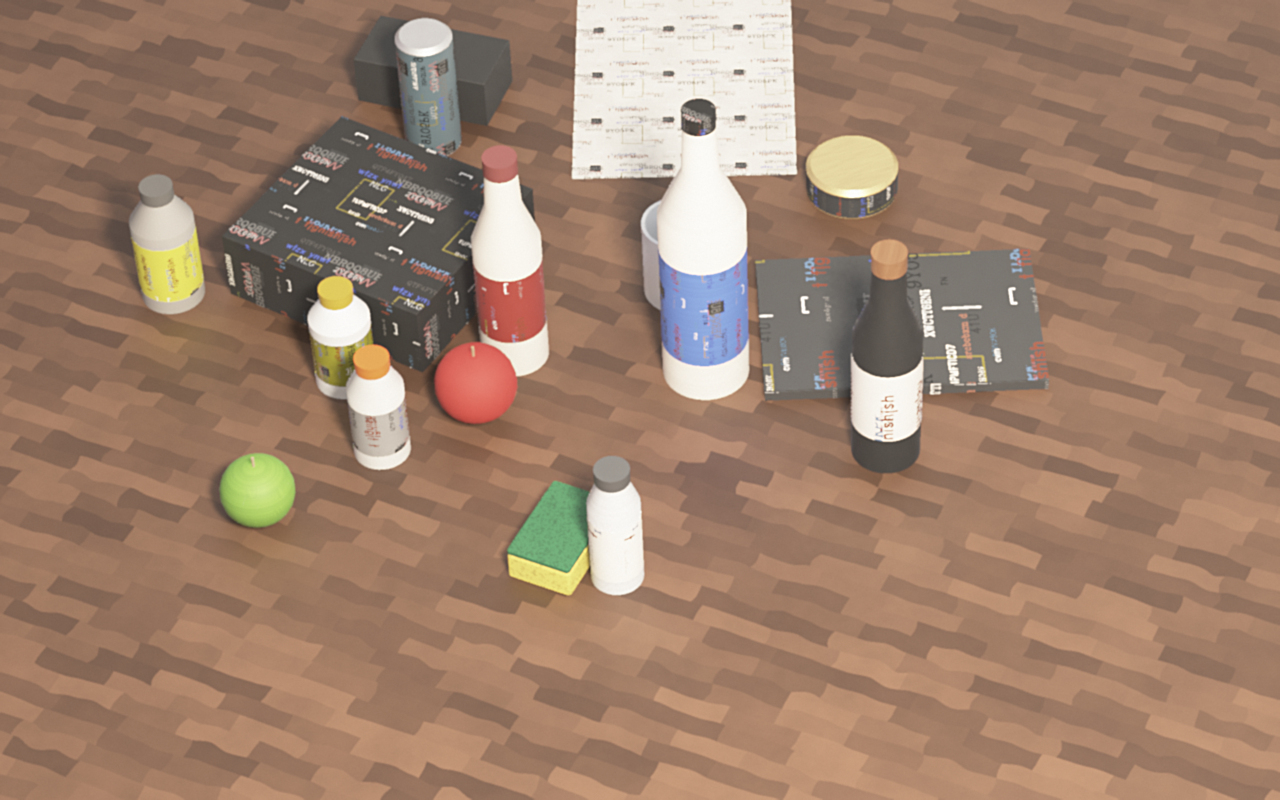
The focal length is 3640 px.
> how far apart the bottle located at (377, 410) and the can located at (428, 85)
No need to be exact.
0.4 m
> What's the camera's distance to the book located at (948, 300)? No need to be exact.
3.3 m
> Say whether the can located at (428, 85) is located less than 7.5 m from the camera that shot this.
yep
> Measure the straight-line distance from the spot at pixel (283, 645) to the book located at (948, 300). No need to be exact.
0.7 m
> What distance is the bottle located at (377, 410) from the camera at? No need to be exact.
3.1 m
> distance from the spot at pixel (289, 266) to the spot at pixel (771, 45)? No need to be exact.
0.6 m
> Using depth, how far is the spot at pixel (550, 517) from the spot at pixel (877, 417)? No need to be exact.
0.3 m
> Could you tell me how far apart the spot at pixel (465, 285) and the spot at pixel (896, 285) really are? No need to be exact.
0.4 m
